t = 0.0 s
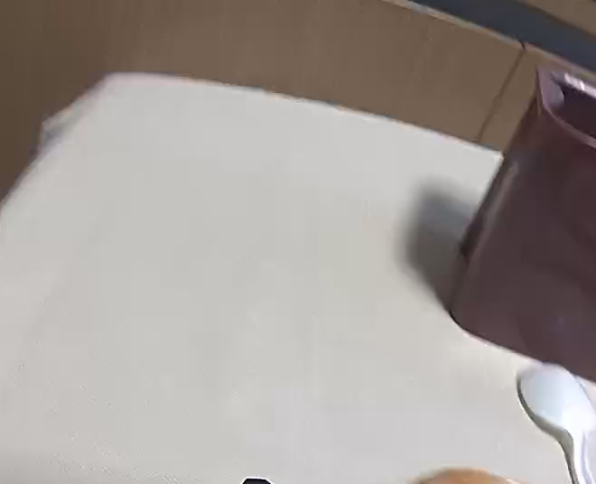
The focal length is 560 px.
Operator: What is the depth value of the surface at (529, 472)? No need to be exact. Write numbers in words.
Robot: one hundred seventy-nine millimetres
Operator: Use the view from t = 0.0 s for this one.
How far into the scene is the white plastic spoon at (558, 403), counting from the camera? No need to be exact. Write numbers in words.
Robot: two hundred one millimetres
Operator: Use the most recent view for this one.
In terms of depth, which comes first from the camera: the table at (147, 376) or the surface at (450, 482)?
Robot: the surface at (450, 482)
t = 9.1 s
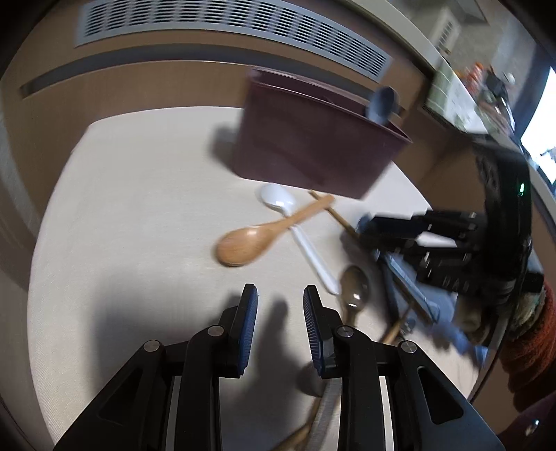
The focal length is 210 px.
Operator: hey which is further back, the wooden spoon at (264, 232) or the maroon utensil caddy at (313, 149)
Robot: the maroon utensil caddy
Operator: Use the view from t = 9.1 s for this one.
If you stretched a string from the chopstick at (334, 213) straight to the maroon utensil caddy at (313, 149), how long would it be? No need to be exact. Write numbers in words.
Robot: seventy-three millimetres
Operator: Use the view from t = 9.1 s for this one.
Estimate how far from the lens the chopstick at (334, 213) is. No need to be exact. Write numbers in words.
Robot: two hundred twenty-eight millimetres
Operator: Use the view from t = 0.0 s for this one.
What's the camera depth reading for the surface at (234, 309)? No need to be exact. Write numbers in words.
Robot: two hundred eighteen millimetres
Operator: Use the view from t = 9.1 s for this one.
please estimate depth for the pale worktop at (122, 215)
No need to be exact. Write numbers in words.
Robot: one hundred forty-eight millimetres
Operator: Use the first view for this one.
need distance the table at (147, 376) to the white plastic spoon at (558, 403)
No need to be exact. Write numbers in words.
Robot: one hundred sixty millimetres
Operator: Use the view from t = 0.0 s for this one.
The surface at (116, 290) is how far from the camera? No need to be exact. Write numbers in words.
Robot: two hundred thirteen millimetres
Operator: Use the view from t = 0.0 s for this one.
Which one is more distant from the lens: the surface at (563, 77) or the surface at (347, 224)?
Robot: the surface at (347, 224)
